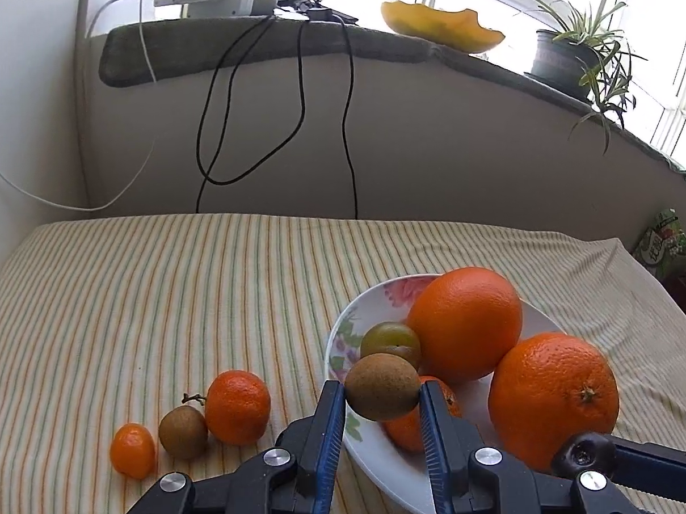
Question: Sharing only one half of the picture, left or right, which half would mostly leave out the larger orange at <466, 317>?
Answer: Left

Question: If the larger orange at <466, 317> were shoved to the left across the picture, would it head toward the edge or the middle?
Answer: The middle

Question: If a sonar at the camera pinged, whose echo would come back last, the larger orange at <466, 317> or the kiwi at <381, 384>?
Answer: The larger orange

